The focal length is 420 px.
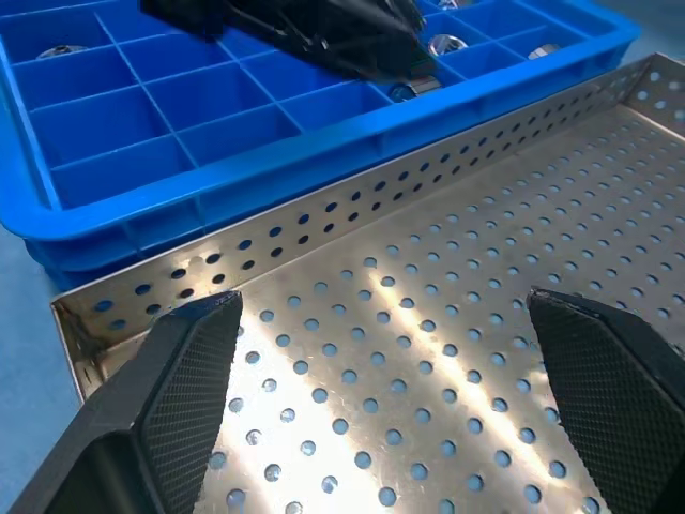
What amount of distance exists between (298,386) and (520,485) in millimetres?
98

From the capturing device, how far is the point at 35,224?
14.9 cm

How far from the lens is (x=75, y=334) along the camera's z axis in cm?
16.3

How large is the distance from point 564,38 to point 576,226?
161 mm

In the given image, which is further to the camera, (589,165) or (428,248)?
(589,165)

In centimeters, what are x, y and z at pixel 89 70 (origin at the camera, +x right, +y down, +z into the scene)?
(-15.1, -11.4, 25.4)

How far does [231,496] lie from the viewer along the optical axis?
15.6cm

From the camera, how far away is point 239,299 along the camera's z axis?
0.330ft

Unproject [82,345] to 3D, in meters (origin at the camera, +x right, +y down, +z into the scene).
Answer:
(-0.102, 0.035, 0.168)

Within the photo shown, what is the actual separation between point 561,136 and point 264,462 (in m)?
0.302

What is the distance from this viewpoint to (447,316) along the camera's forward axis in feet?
0.693

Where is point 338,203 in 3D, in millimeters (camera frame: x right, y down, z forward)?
(1, -27, 215)

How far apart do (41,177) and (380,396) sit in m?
0.171

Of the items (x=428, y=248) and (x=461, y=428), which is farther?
(x=428, y=248)

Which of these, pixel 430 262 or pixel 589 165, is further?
pixel 589 165

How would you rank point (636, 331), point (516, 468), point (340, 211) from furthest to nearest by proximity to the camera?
point (340, 211), point (516, 468), point (636, 331)

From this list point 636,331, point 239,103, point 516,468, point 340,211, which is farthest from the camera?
point 239,103

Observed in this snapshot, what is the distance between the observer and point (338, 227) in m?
0.230

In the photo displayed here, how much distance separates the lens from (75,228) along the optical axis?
0.151 metres

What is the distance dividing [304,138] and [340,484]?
5.84 inches

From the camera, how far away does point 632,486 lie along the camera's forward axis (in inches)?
2.60

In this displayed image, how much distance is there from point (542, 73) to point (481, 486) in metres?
0.234

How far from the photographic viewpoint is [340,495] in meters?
0.159
